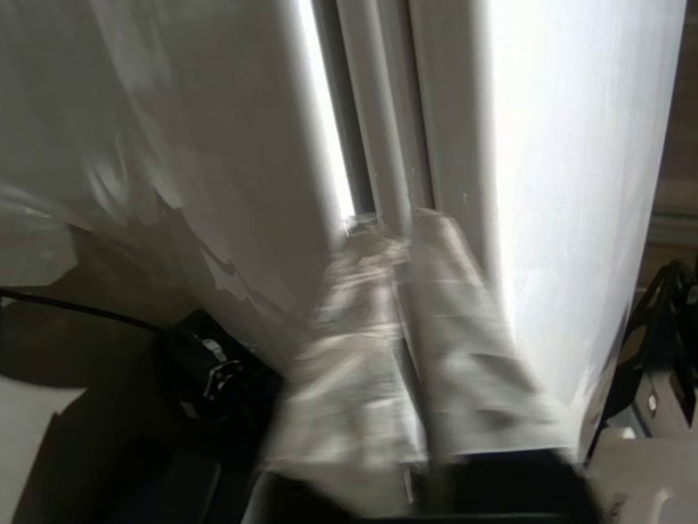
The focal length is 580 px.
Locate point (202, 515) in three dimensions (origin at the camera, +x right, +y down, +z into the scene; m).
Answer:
(-0.103, 0.177, 0.405)

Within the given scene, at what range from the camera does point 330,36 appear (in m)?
0.124

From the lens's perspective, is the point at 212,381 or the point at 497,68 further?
the point at 212,381

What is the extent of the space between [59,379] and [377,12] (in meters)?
0.514

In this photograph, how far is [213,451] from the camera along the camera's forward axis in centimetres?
41.6

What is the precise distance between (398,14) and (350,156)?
34 mm

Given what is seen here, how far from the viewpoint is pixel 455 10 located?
4.54 inches

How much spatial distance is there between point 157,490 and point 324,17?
16.07 inches

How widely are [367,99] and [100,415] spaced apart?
527 mm

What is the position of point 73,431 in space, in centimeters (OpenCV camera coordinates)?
(-25.7, 15.8, 53.7)

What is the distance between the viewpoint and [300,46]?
0.125 meters

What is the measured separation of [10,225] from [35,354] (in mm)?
115

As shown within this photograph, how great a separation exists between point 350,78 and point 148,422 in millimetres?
556

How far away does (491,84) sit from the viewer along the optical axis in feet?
0.406

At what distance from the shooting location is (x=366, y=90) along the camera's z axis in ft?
0.426

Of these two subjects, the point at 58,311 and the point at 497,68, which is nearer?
the point at 497,68

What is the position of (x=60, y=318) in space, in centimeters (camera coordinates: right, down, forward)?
(-26.7, 5.2, 53.4)

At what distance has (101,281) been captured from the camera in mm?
571

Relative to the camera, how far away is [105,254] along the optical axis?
0.573 meters

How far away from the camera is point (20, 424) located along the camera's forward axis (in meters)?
0.496
